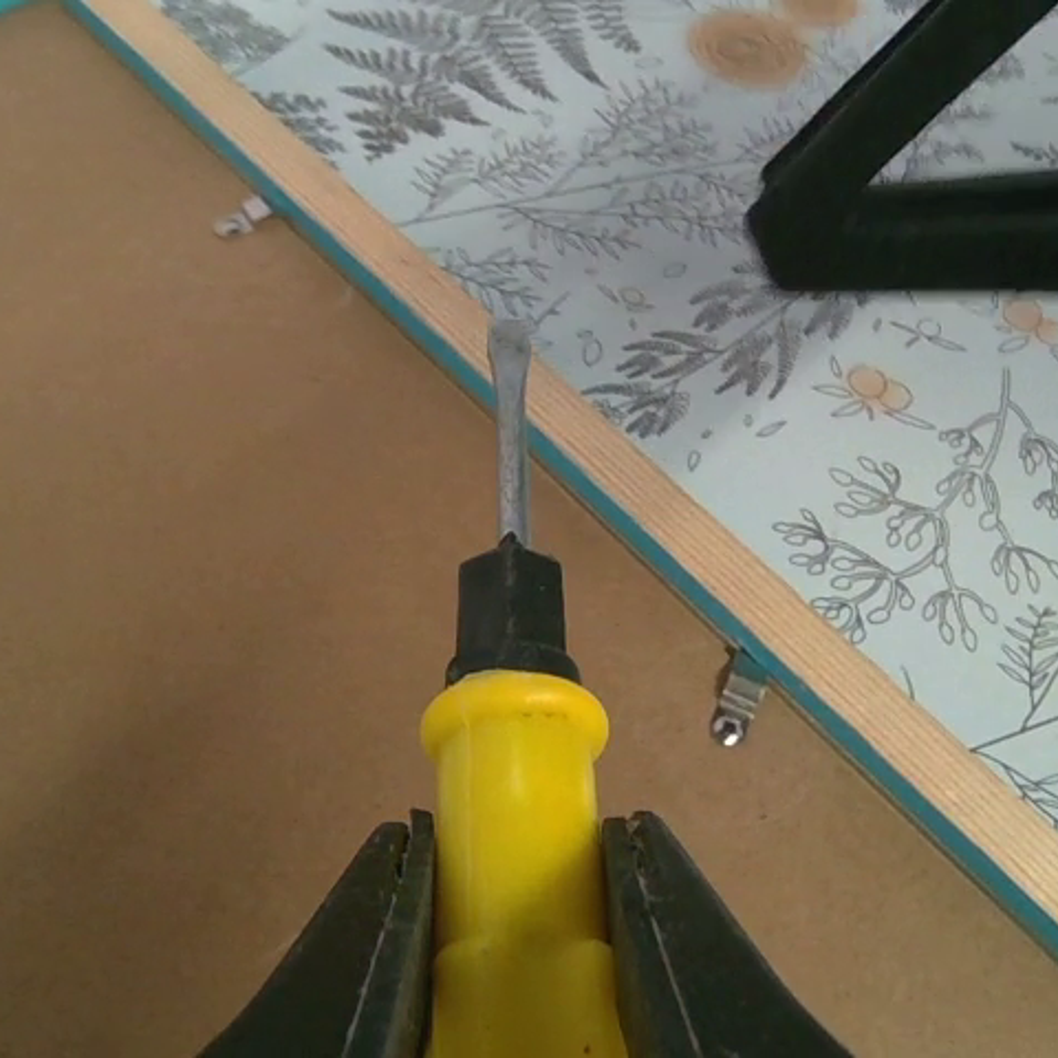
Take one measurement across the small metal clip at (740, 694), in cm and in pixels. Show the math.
True size ≈ 2.0 cm
Opposite edges: (723, 746), (753, 658)
Size in the image = sqrt((753 - 723)^2 + (746 - 658)^2) = 93 px
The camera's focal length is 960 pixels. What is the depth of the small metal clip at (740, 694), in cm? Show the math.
Depth = focal length * true size / size in the image = 960 * 2.0 / 93 = 20.6 cm
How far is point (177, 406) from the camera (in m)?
0.23
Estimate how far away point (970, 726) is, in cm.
21.3
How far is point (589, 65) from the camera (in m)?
0.31
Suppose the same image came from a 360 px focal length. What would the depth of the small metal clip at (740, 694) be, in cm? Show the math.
Depth = focal length * true size / size in the image = 360 * 2.0 / 93 = 7.7 cm
